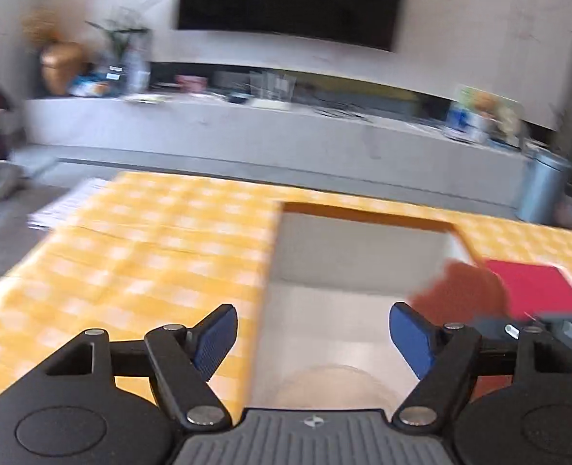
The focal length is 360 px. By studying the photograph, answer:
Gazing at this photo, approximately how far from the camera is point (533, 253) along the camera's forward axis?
0.566 metres

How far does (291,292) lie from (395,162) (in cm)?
144.6

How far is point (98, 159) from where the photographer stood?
1695 mm

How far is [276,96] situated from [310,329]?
5.315ft

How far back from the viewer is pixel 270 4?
4.958 ft

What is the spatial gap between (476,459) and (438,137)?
71.54 inches

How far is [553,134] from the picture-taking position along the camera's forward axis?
5.654 ft

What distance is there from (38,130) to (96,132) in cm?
47.2

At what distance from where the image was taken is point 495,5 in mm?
1417

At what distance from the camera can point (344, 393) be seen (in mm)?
303

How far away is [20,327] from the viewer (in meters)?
0.314

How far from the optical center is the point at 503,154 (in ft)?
5.270

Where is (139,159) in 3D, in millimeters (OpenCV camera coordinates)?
(-751, -367, 1723)

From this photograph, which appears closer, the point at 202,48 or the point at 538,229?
the point at 538,229

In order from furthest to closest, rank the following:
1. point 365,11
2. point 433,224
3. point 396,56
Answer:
1. point 396,56
2. point 365,11
3. point 433,224

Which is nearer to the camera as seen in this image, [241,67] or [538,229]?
[538,229]

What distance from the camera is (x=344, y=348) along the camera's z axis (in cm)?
35.7

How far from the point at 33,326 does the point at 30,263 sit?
12.9 centimetres

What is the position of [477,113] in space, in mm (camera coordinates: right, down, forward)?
(1011, -636, 1666)

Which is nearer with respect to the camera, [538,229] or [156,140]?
[538,229]

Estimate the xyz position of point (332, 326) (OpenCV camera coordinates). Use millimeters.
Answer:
(50, 102, 381)

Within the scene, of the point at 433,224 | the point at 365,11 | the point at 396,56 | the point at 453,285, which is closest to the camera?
the point at 453,285

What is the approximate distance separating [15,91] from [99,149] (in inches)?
32.61
